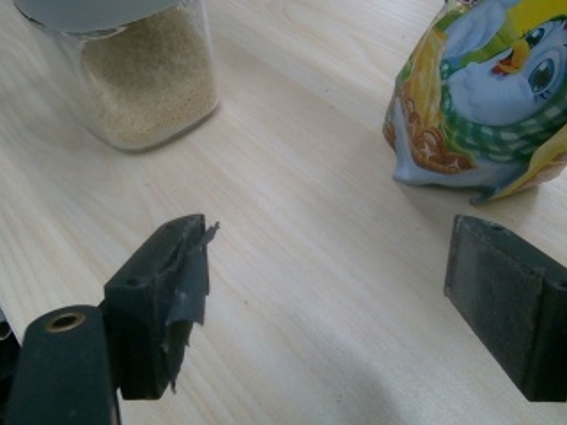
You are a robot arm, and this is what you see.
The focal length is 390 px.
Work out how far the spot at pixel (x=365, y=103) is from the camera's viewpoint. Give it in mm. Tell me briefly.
In this image, the depth of the spot at pixel (x=365, y=103) is roughly 230 millimeters.
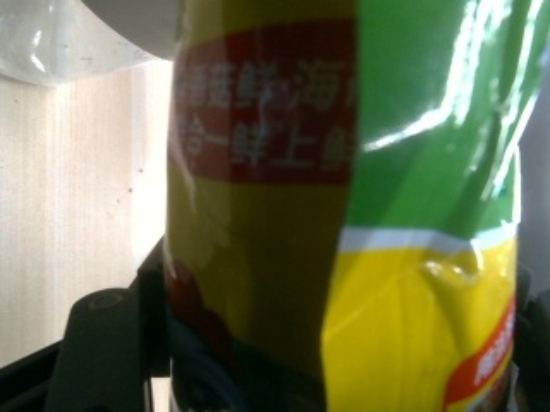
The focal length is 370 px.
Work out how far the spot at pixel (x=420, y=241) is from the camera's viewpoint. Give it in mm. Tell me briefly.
In this image, the depth of the spot at pixel (x=420, y=241) is roughly 54 millimeters.
